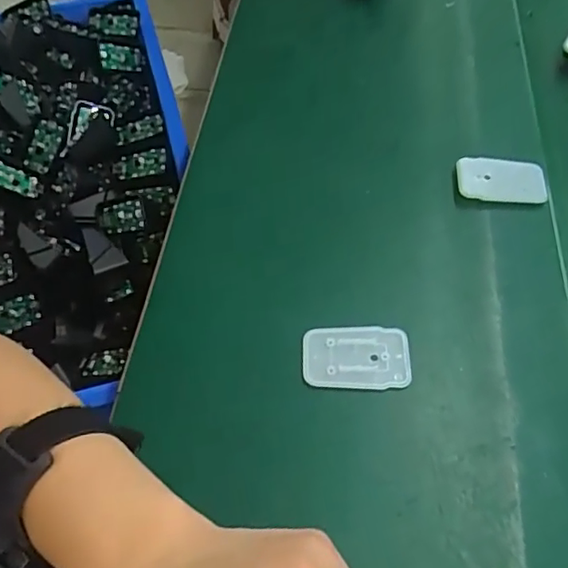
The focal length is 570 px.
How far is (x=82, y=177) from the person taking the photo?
24.94 inches

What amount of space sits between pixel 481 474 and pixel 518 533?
3.6cm

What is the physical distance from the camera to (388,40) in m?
0.558

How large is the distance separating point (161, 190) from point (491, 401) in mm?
421

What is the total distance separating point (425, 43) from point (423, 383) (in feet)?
1.153

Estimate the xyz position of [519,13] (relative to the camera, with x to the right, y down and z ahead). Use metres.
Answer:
(0.230, -0.265, 0.560)

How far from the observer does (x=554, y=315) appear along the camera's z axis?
389 millimetres

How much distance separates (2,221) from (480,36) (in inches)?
20.38

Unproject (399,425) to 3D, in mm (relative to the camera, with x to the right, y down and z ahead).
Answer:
(71, 87, 350)

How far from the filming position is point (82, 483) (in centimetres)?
24.4

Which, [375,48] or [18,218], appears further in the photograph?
[18,218]

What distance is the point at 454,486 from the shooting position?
0.328 metres

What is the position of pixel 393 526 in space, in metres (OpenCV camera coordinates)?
(0.062, 0.138, 0.322)

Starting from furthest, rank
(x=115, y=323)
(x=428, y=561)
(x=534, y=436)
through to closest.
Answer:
(x=115, y=323)
(x=534, y=436)
(x=428, y=561)

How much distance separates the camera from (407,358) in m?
0.372

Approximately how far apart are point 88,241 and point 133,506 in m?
0.412

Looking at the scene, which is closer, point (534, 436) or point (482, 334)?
point (534, 436)

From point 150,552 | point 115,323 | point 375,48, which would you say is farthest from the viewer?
point 115,323

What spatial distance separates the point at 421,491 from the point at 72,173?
0.483 meters

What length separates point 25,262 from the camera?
0.614 m

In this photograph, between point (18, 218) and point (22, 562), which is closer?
point (22, 562)

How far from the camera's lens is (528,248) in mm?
419

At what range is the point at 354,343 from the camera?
1.242 feet
